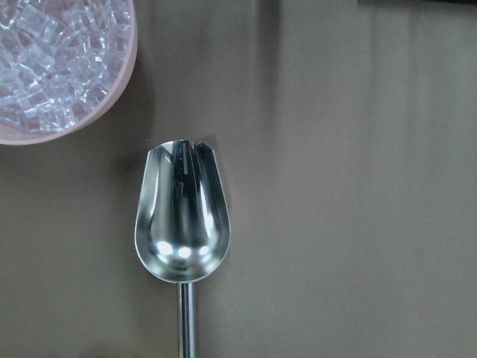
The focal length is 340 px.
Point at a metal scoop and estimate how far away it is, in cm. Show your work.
Position in the image: (182, 227)
Opposite edges: (136, 244), (225, 252)
Size in pixels = √((225 − 136)² + (252 − 244)²) = 89 px
Physical size ≈ 9.0 cm
Distance = focal length × physical size ÷ size in pixels = 340 × 9.0 ÷ 89 = 34.4 cm
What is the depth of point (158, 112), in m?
0.377
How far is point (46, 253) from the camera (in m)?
0.388
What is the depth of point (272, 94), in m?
0.376
